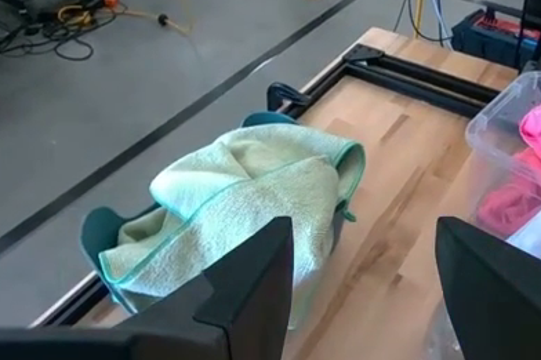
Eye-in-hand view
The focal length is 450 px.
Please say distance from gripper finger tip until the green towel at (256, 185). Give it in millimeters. ~295 millimetres.
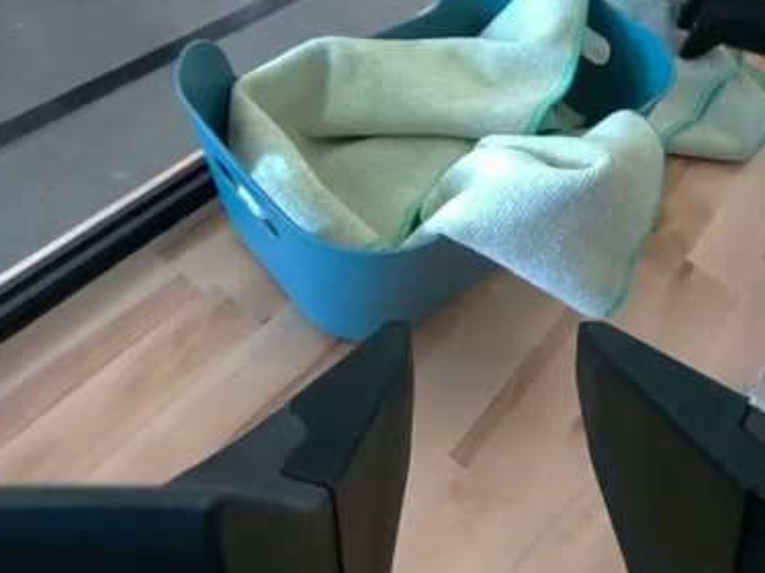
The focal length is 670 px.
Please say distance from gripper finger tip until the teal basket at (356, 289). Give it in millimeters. ~224 millimetres.
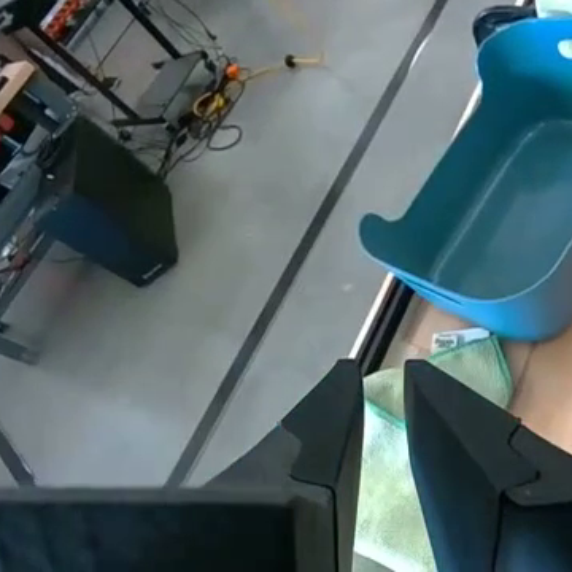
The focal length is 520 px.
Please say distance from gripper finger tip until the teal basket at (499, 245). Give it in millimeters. ~435 millimetres.
